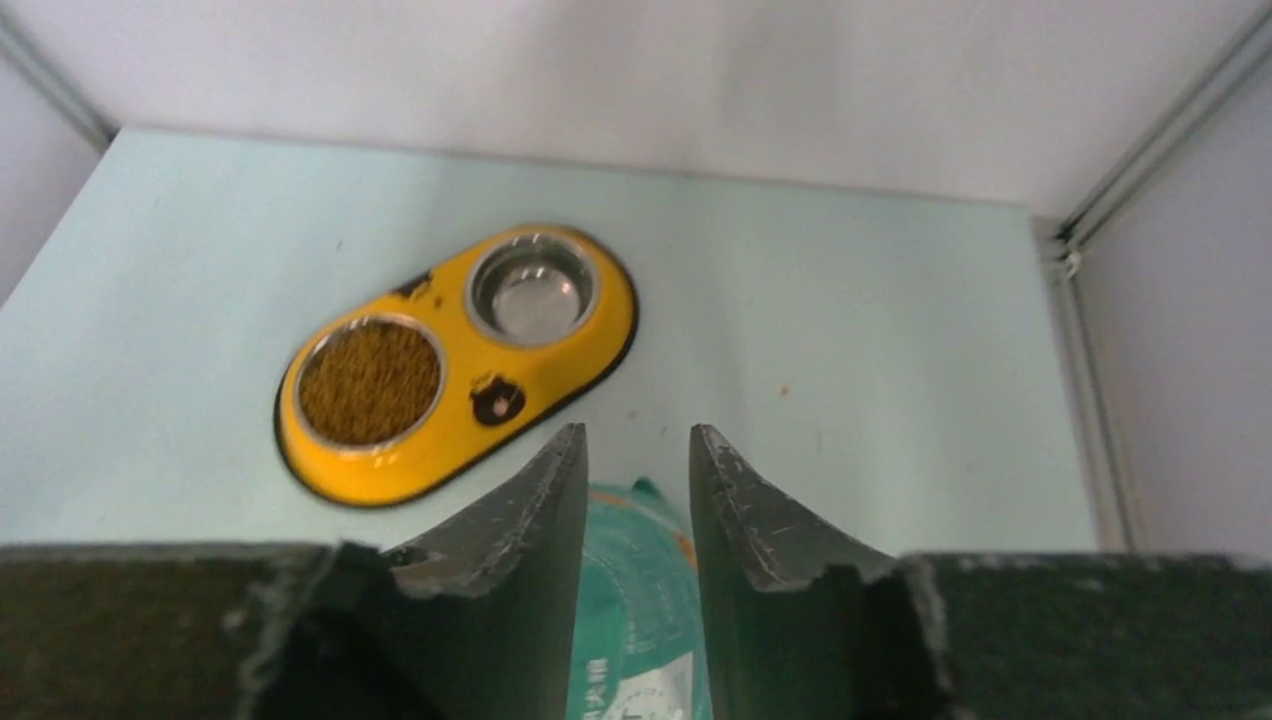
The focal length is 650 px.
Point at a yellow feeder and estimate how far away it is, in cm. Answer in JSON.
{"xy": [518, 311], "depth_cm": 67.1}
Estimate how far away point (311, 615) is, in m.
0.035
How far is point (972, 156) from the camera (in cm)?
69.1
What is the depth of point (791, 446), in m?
0.610
